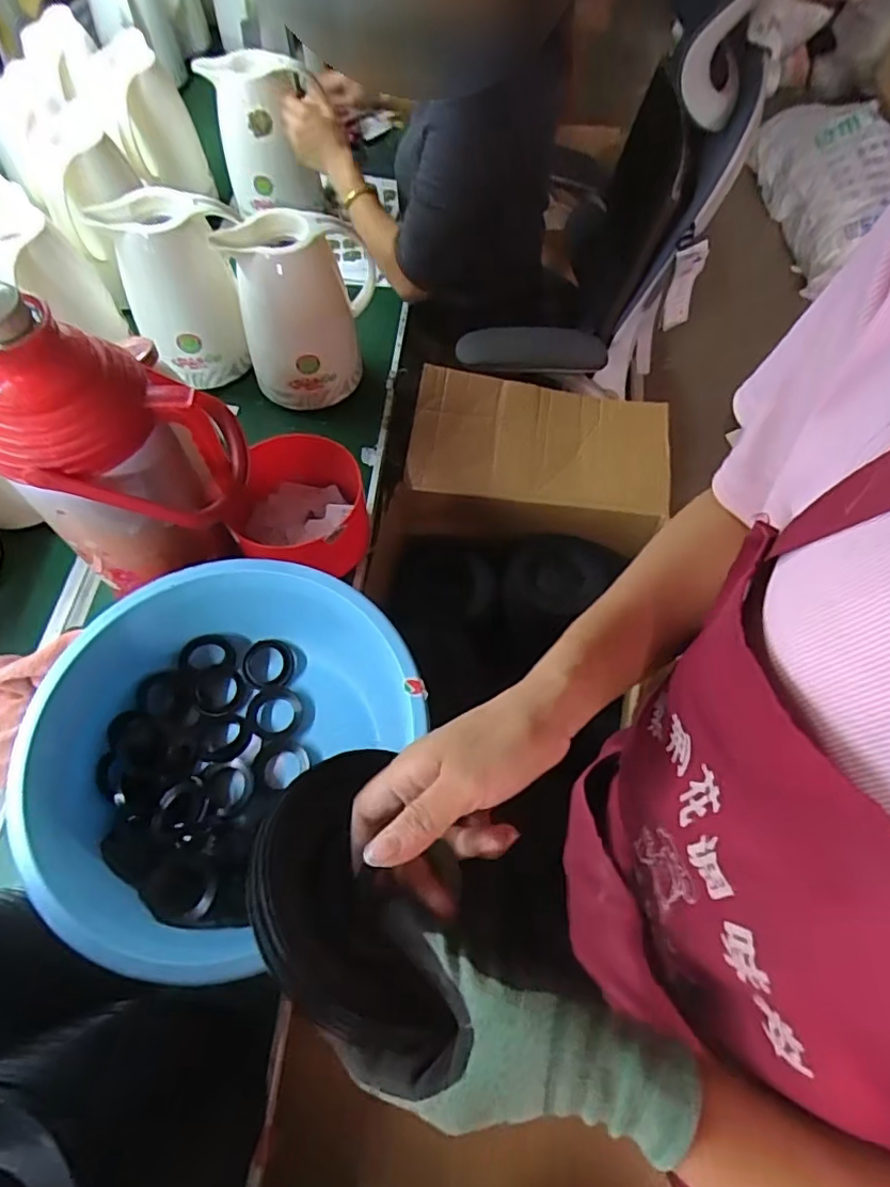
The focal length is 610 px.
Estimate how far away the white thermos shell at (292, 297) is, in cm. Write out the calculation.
Endpoints: (292, 209), (292, 410)
True span ≈ 28.9 cm
Apparent span = 410 − 209 = 201 px
Depth = focal length × true span / apparent span = 610 × 28.9 / 201 = 87.7 cm
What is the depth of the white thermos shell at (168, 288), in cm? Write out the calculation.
Endpoints: (145, 185), (238, 380)
True span ≈ 31.6 cm
Apparent span = √((238 − 145)² + (380 − 185)²) = 216 px
Depth = focal length × true span / apparent span = 610 × 31.6 / 216 = 89.2 cm
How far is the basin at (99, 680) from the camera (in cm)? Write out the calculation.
Endpoints: (326, 575), (69, 947)
True span ≈ 45.3 cm
Apparent span = √((326 − 69)² + (947 − 575)²) = 452 px
Depth = focal length × true span / apparent span = 610 × 45.3 / 452 = 61.1 cm
